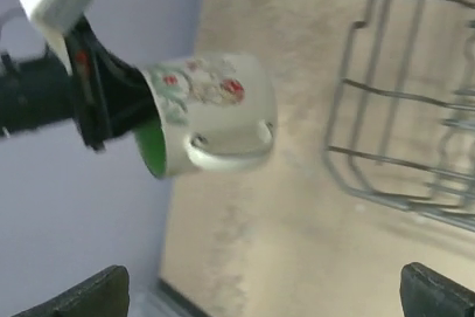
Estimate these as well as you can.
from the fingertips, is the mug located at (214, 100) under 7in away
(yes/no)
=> no
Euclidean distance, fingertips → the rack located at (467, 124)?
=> 317mm
